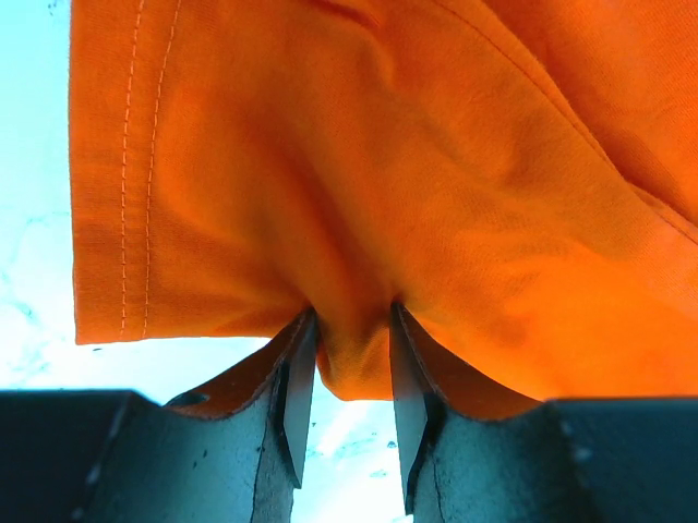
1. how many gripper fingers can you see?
two of them
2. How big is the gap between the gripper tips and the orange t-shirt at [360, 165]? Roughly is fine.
6 cm.
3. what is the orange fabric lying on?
the orange fabric is lying on a pale, whitish-blue surface.
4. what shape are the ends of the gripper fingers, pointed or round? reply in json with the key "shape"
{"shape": "pointed"}
